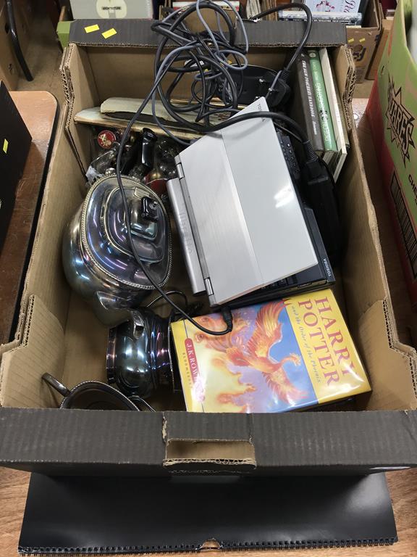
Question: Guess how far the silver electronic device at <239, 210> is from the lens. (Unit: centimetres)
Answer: 68.8 centimetres.

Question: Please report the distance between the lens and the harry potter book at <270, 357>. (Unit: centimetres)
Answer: 70.1 centimetres.

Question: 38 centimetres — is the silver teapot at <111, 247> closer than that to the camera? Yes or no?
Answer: No.

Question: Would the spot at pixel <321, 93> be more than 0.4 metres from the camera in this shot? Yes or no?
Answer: Yes.

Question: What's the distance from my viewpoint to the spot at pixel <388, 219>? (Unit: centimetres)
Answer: 83.1 centimetres.

